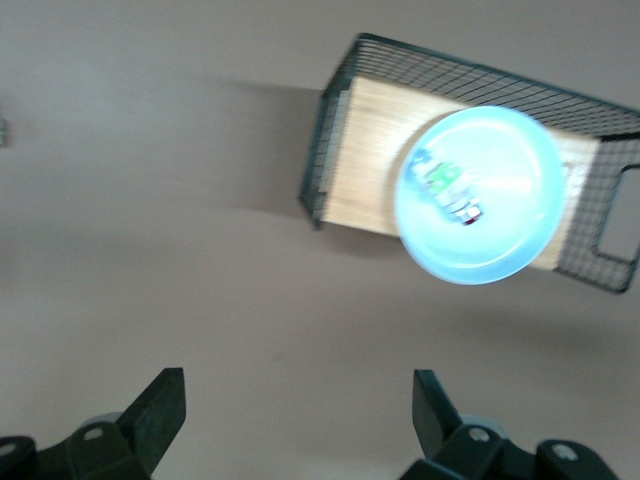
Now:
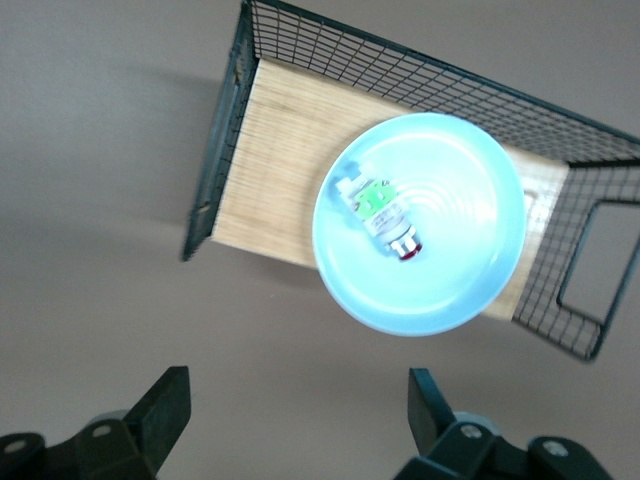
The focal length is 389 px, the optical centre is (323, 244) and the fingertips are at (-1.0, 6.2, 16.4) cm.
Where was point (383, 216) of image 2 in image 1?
[451, 190]
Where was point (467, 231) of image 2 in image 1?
[516, 199]
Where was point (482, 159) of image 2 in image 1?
[527, 140]
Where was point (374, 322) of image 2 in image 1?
[445, 275]
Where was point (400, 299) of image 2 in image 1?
[464, 256]
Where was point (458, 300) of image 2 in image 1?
[510, 255]
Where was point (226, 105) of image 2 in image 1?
[330, 112]
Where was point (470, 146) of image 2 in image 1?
[517, 130]
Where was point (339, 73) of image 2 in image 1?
[412, 80]
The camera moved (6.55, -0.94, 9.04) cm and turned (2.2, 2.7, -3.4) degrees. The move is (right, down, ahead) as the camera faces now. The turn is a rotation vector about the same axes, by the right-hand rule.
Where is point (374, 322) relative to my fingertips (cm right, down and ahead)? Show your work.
Match in image 1: (445, 275)
Lens distortion: small
Without the rotation = (445, 275) rotated by (-2.2, -2.7, 3.4) degrees = (423, 296)
Parallax in x = 423 - 374 = 49 px
Pixels from centre = 423 - 323 = 100 px
Depth = (focal length * move right - pixels from centre * move ahead) / parallax = (389 * 6.55 - 100 * 9.04) / 49 = (2547.95 - 904) / 49 = 1643.95 / 49 = 33.6 cm
Right of the camera = (x - centre x) * depth / focal length = (374 - 323) * 33.6 / 389 = 4.4 cm
Down from the camera = (y - centre y) * depth / focal length = (322 - 244) * 33.6 / 389 = 6.7 cm
Offset = (right, down, depth) - fingertips = (4.4, 6.7, 33.6) - (-1.0, 6.2, 16.4) = (5.4, 0.5, 17.2) cm
Would the fingertips close on that exact spot? no
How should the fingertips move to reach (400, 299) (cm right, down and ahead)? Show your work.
Match in image 1: (464, 256)
Lens distortion: small
Without the rotation = (464, 256) rotated by (-2.2, -2.7, 3.4) degrees = (443, 278)
Parallax in x = 443 - 400 = 43 px
Pixels from centre = 443 - 323 = 120 px
Depth = (focal length * move right - pixels from centre * move ahead) / parallax = (389 * 6.55 - 120 * 9.04) / 43 = (2547.95 - 1084.8) / 43 = 1463.15 / 43 = 34.0 cm
Right of the camera = (x - centre x) * depth / focal length = (400 - 323) * 34.0 / 389 = 6.7 cm
Down from the camera = (y - centre y) * depth / focal length = (299 - 244) * 34.0 / 389 = 4.8 cm
Offset = (right, down, depth) - fingertips = (6.7, 4.8, 34.0) - (-1.0, 6.2, 16.4) = (7.7, -1.4, 17.6) cm
Would the fingertips close on that exact spot? no
